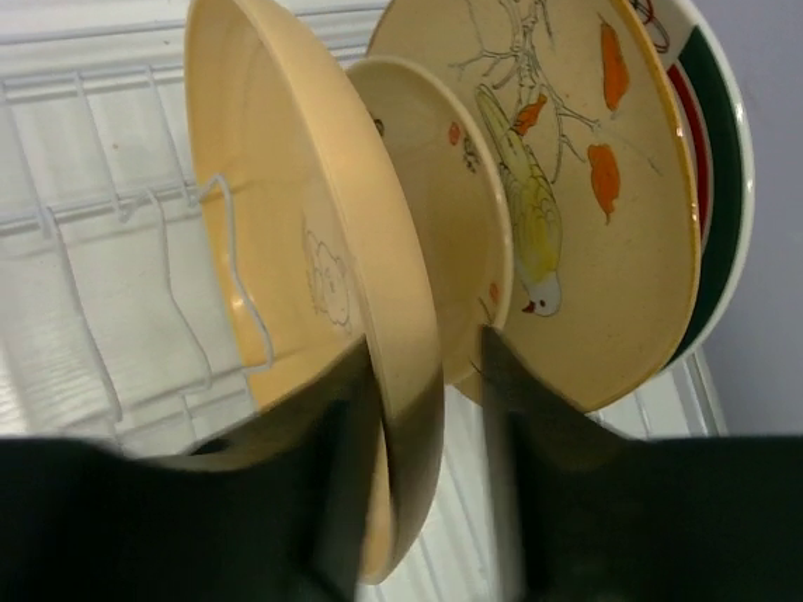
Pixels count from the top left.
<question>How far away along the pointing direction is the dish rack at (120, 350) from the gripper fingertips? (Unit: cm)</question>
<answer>The dish rack at (120, 350): 6.4 centimeters.</answer>
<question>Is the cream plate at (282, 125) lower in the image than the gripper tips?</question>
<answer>No.</answer>
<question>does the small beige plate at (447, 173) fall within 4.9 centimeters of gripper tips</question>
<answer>no</answer>
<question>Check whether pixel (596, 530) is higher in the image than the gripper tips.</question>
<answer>No.</answer>
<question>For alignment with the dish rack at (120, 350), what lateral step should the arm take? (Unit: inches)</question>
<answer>About 6.3 inches to the left.</answer>
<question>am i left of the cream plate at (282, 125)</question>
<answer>no</answer>
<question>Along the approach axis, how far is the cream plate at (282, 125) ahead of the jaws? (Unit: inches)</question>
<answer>3.6 inches ahead.</answer>
